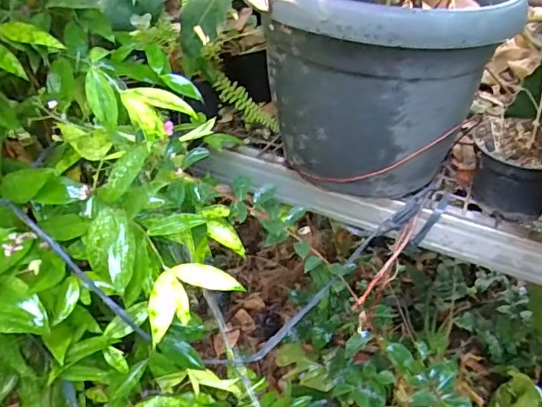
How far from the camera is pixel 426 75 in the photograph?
58.8 centimetres

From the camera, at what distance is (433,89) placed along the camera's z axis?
609mm

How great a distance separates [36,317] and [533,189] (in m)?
0.669

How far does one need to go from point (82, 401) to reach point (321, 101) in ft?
1.987

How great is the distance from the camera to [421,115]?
63.4 centimetres

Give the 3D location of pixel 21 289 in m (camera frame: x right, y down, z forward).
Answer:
(-0.293, 0.101, 0.632)

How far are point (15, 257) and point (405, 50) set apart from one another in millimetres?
539

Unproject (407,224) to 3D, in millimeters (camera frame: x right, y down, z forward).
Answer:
(206, 32, 735)

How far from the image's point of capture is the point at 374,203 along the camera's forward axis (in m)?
0.788

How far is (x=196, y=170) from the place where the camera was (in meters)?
0.891

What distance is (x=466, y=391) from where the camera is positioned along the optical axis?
1.576 metres

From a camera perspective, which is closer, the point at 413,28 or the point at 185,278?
the point at 413,28

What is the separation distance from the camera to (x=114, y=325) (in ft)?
2.512

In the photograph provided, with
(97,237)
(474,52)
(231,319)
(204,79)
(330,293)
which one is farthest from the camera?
(231,319)

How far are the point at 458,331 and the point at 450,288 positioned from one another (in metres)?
0.307

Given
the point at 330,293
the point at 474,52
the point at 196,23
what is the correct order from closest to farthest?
the point at 474,52
the point at 196,23
the point at 330,293

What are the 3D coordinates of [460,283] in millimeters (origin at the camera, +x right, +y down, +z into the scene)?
(772, 326, 1974)

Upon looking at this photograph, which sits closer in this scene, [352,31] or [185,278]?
[352,31]

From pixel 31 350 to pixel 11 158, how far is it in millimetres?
266

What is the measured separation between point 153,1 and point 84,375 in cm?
60.9

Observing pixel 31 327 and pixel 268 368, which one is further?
pixel 268 368

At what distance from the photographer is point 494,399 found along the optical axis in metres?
1.575

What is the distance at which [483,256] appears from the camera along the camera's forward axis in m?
0.748
